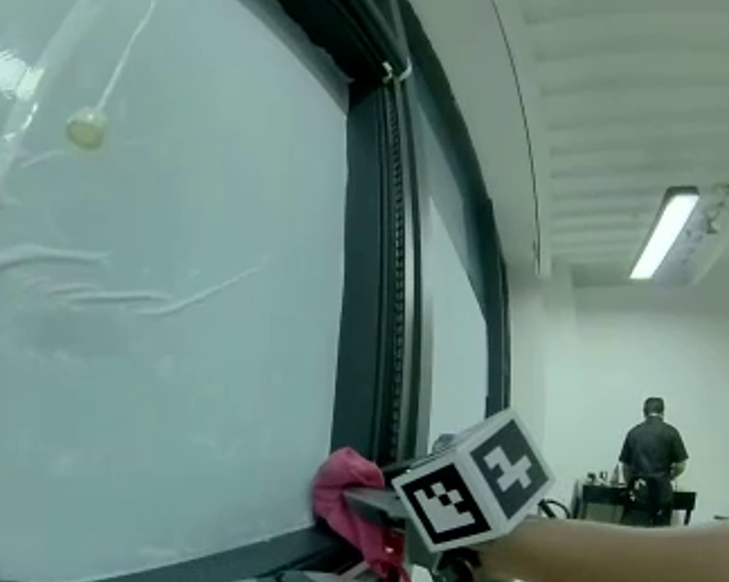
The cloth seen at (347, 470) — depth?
315 mm
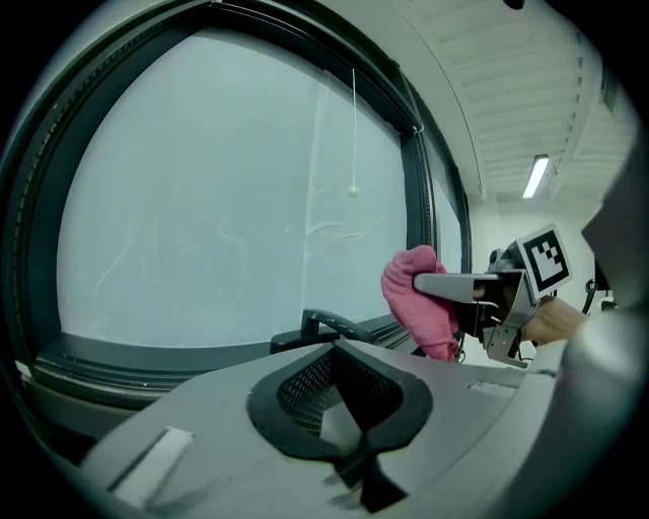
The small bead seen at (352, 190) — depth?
332 mm
